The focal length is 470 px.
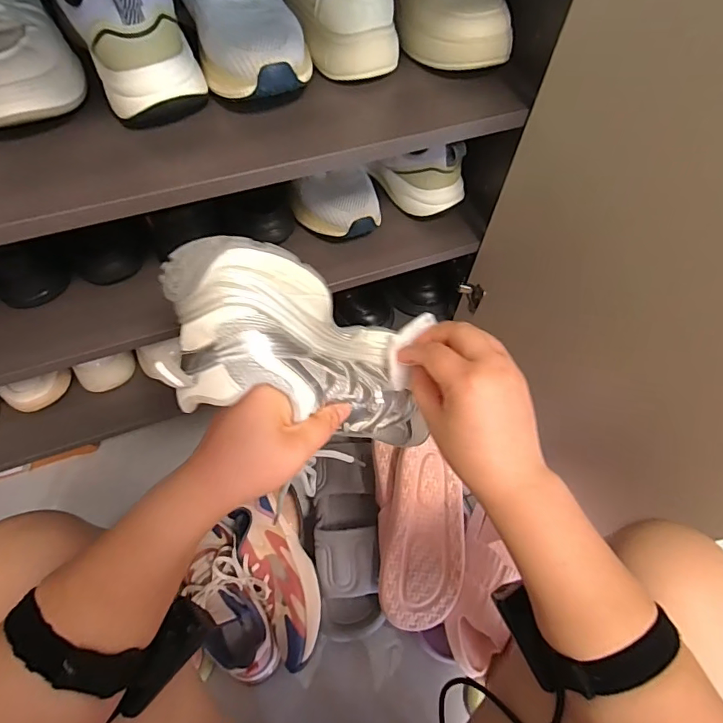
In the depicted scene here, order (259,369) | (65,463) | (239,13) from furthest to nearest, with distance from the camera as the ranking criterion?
(65,463), (239,13), (259,369)

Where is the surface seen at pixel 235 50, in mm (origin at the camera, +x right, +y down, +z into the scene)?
(-110, -270, 406)

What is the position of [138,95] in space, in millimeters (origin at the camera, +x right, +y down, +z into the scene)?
(-189, -225, 395)

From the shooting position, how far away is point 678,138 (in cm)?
49.9

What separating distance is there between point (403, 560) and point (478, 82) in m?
0.582

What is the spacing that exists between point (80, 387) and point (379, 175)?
0.548m

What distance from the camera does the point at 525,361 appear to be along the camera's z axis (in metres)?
0.664

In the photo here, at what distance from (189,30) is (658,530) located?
60.3 centimetres

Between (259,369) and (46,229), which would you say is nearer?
(259,369)

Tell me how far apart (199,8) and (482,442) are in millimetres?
449

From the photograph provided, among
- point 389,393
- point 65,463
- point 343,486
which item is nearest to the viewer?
point 389,393

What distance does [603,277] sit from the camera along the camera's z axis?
1.919ft

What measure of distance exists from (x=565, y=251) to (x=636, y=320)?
0.409 ft

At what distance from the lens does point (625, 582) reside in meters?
0.292

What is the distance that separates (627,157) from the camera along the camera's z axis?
1.778 feet

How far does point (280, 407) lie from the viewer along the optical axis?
0.985 ft

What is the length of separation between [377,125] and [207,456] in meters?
0.375

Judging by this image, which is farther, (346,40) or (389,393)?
(346,40)

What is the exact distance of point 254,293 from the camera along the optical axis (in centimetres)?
30.1

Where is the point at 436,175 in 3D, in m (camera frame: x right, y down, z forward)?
(0.095, -0.235, 0.590)

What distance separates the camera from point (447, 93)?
1.627 feet

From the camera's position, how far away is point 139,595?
10.83 inches
